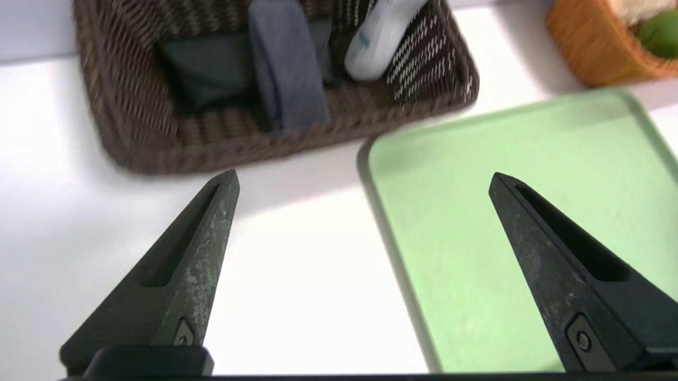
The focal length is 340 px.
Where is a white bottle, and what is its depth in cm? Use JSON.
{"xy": [375, 41], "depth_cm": 34.2}
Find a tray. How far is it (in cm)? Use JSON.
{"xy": [578, 143], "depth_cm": 40.7}
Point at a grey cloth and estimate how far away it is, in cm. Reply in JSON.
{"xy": [283, 52], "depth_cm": 29.4}
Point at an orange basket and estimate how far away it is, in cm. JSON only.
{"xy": [608, 59], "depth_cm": 39.1}
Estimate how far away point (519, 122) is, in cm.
40.5
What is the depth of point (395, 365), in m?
0.298
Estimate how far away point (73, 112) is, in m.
0.335
